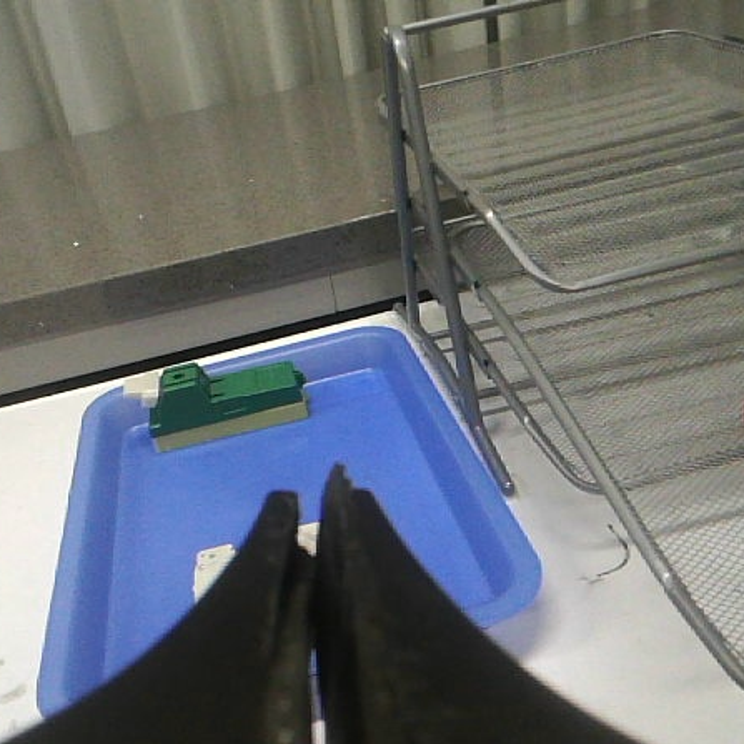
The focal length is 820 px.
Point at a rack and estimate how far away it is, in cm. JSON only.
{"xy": [678, 165], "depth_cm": 52.1}
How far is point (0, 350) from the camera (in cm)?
70.4
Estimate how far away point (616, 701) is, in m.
0.38
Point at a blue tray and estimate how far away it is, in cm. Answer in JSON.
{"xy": [148, 508], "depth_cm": 55.6}
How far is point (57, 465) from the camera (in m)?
0.63
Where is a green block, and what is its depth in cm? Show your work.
Position in the image: (200, 408)
Opposite edges: (151, 413), (303, 377)
Apparent size = sqrt((303 - 151)^2 + (413 - 377)^2) = 156 px
Actual size: about 11.5 cm
Depth = focal length * actual size / apparent size = 820 * 11.5 / 156 = 60.4 cm
